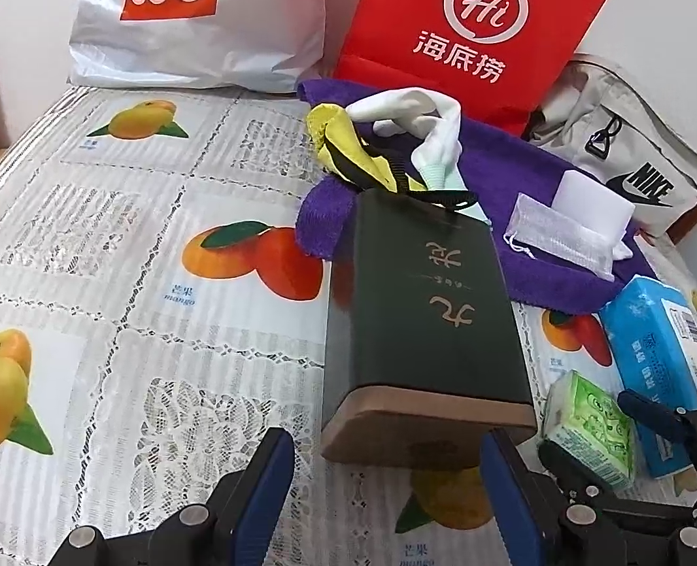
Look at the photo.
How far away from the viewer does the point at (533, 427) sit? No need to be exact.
Looks like 140mm.
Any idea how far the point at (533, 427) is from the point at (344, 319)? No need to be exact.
roughly 90mm
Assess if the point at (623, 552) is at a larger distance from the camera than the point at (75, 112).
No
